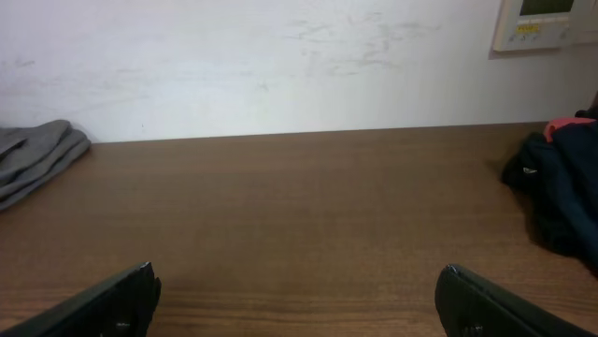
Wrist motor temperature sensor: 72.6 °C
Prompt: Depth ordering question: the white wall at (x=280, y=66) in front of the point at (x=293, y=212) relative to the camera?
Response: Nope.

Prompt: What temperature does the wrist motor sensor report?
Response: The wrist motor sensor reports 72.6 °C.

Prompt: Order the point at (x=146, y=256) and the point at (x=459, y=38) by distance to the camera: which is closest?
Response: The point at (x=146, y=256).

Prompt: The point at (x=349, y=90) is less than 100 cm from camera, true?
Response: Yep.

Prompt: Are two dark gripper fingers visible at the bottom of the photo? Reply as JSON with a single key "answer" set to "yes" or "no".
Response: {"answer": "yes"}

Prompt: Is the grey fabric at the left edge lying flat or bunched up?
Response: The grey fabric is bunched up in folds.

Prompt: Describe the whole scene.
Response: A brown, wood-look surface stretches back to a white wall with some scuff marks. Grey fabric lies at the left edge and dark fabric with a bit of red lies at the right, with a pale device partly visible at the top right. Two dark gripper fingers reach in from the bottom corners, and the middle of the surface is clear.

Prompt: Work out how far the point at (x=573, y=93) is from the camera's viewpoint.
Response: 57.8 cm.

